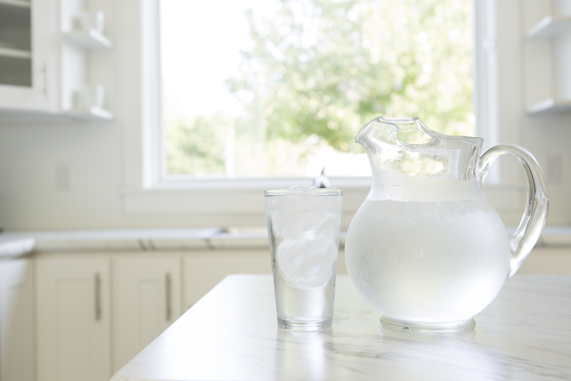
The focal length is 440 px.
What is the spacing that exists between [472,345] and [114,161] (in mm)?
1905

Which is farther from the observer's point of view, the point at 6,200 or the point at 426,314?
the point at 6,200

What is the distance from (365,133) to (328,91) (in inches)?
67.6

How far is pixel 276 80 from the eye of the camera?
7.04 feet

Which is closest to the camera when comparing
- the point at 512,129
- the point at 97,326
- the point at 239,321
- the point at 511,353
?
the point at 511,353

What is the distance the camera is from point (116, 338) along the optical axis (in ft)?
4.89

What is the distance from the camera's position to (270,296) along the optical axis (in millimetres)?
612

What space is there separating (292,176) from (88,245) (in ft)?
3.24

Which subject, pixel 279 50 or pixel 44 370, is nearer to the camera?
pixel 44 370

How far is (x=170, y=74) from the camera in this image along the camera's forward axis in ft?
7.20

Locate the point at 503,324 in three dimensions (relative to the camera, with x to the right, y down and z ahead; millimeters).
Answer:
(233, 143, 469)

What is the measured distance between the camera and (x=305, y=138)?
215 cm

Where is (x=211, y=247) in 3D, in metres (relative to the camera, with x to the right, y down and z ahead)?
(-0.25, 0.19, 1.48)

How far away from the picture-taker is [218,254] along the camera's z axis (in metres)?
1.48

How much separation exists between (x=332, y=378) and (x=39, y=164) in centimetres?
210

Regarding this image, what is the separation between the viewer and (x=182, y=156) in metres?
2.18

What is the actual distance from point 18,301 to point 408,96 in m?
1.80

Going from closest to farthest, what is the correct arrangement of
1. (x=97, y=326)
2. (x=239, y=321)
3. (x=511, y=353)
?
(x=511, y=353), (x=239, y=321), (x=97, y=326)

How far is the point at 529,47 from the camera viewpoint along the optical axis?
1922 mm

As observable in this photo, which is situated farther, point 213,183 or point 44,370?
point 213,183

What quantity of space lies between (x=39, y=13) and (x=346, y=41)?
4.33 ft

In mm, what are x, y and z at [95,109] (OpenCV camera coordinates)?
(-785, -336, 1812)

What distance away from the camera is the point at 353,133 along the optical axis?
2.14 meters
